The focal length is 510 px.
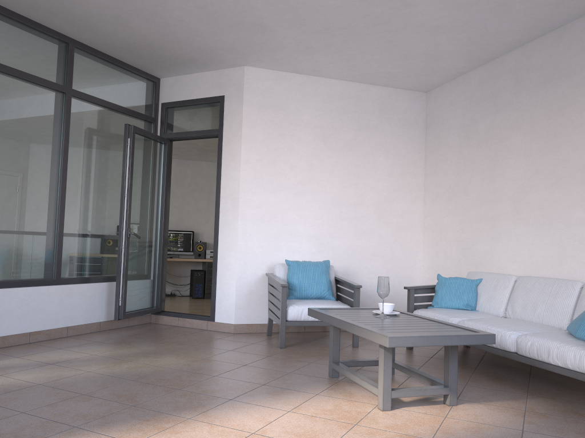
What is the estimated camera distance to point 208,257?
9.84 m

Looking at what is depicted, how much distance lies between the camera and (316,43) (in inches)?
191

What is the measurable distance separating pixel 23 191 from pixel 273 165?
247 centimetres

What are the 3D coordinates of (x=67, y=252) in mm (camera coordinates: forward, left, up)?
(4939, 2192, -331)

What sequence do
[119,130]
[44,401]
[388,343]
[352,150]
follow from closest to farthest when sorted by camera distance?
[388,343], [44,401], [119,130], [352,150]

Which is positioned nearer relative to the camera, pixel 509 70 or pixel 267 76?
pixel 509 70

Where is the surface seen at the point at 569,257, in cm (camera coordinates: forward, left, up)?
(413, -226, -31)

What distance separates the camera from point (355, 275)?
5.85 metres

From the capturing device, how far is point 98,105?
527cm

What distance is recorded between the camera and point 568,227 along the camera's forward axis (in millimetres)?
4146

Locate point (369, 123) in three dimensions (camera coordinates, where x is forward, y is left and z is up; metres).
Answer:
(5.99, -0.91, 1.13)

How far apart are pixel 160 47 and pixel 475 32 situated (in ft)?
9.86

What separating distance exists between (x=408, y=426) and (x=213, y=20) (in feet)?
11.7

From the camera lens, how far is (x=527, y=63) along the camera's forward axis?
4.68 m

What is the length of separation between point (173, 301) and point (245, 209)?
4.17m

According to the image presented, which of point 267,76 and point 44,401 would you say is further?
point 267,76

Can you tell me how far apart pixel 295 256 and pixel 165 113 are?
2308 mm

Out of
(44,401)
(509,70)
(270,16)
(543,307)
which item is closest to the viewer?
(44,401)

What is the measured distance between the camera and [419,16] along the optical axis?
167 inches

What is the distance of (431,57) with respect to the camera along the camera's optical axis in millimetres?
5104

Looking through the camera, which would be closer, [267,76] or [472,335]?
[472,335]

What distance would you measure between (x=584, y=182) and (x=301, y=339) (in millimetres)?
2929

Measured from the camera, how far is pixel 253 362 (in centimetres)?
409
